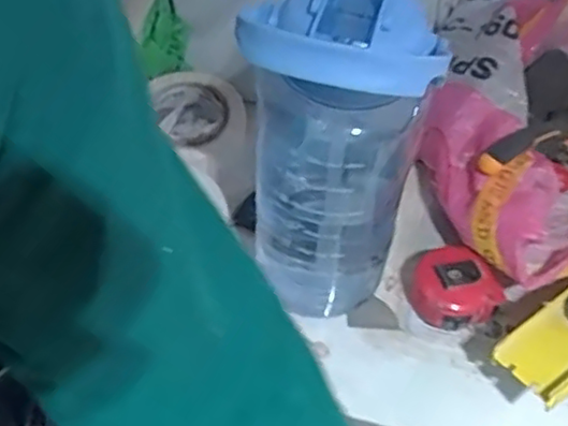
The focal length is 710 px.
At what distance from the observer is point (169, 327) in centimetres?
29.6

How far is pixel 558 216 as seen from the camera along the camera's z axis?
59.7 centimetres

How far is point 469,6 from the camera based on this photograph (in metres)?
0.747

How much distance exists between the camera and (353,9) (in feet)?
1.226

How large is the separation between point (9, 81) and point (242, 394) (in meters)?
0.204

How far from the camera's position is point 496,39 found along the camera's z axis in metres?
0.643

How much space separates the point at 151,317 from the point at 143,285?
0.016 meters

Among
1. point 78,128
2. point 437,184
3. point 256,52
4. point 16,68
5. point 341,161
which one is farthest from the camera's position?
point 437,184

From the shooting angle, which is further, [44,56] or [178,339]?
[178,339]

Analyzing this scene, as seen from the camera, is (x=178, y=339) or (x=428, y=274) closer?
(x=178, y=339)

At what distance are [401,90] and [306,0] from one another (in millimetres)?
89

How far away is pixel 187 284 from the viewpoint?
0.301 m

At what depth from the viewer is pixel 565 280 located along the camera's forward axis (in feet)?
1.782

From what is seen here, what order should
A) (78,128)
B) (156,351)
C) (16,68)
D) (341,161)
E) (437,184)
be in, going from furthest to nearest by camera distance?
(437,184)
(341,161)
(156,351)
(78,128)
(16,68)

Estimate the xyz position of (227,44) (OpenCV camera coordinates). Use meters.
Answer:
(-0.049, -0.145, 0.615)

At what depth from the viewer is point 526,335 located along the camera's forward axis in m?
0.500

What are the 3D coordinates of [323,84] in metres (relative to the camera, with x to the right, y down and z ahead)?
(0.019, -0.060, 0.332)

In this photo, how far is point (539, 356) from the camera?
486mm

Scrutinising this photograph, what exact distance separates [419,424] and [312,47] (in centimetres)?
31.8

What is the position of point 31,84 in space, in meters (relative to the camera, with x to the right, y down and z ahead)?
(-0.072, -0.037, 0.204)

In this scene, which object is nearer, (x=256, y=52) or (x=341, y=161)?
(x=256, y=52)

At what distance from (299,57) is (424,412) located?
1.032ft

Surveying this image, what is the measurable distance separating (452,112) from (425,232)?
0.355 ft
